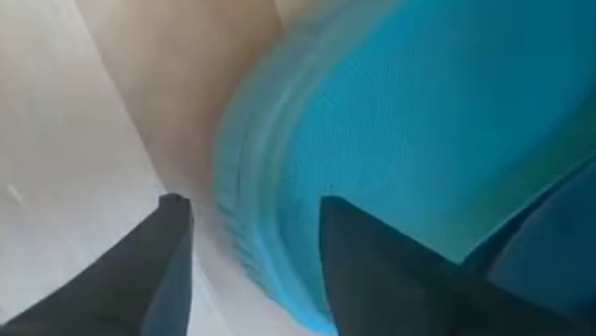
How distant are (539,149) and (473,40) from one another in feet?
0.15

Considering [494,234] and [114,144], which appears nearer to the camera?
[114,144]

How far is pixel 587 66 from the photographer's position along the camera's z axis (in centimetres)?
17.9

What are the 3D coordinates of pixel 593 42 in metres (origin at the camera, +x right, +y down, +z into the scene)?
(0.091, -0.040, 0.178)

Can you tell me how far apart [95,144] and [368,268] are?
66 millimetres

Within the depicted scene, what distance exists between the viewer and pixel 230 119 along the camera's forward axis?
0.410 feet

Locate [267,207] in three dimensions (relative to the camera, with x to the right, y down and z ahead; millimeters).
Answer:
(-7, 9, 120)

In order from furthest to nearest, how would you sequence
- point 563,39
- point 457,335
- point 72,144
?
point 563,39 > point 72,144 > point 457,335

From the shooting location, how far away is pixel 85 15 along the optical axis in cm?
10.5

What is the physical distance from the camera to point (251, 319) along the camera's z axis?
151mm

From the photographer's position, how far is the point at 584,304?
208 millimetres

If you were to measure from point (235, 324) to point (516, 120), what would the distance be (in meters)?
0.10

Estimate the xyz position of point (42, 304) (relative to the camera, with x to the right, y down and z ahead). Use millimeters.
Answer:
(-31, 17, 59)

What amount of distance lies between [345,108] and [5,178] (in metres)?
0.08

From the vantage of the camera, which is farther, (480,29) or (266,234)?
(480,29)

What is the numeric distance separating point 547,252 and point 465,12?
91mm

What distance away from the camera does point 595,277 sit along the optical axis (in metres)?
0.21

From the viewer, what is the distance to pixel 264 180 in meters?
0.12

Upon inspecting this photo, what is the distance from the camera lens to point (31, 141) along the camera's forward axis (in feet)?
0.34

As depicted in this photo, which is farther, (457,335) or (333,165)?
(333,165)

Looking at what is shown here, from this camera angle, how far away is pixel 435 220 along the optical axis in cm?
15.8

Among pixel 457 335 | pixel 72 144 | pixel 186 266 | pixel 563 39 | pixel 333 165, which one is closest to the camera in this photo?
pixel 457 335

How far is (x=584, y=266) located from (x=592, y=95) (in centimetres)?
6.2
